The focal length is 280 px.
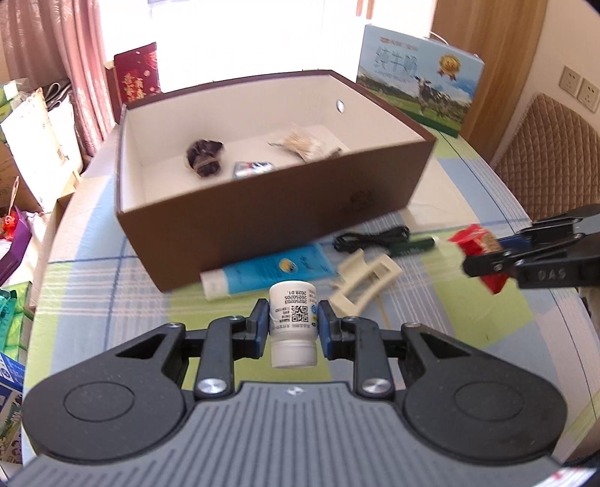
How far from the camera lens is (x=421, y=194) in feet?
1.325

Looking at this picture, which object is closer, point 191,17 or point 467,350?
point 467,350

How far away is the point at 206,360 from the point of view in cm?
7.2

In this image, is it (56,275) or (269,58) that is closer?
(56,275)

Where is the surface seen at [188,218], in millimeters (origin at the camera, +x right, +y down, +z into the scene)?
(-84, -16, 212)

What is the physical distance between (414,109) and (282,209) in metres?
0.498

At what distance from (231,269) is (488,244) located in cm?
24.2

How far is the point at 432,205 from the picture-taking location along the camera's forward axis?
391 millimetres

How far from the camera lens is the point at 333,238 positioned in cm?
32.3

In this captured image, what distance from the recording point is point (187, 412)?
5.1cm

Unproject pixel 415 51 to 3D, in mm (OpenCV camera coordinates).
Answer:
(259, -400, 458)

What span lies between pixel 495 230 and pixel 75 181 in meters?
1.563

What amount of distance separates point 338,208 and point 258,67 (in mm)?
1570

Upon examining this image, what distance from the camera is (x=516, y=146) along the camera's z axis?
715 mm

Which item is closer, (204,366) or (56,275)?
(204,366)

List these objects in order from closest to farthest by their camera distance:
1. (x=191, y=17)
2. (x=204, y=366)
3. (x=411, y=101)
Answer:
(x=204, y=366) → (x=411, y=101) → (x=191, y=17)

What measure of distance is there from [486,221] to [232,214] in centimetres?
39.8

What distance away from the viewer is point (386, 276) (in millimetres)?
274

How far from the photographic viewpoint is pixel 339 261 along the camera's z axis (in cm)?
31.8

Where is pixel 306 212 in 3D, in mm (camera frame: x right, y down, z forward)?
(11, -26, 278)

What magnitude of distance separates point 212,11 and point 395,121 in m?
1.467

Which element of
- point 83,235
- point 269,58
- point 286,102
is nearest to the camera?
point 83,235

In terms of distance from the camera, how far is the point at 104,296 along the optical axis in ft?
0.847
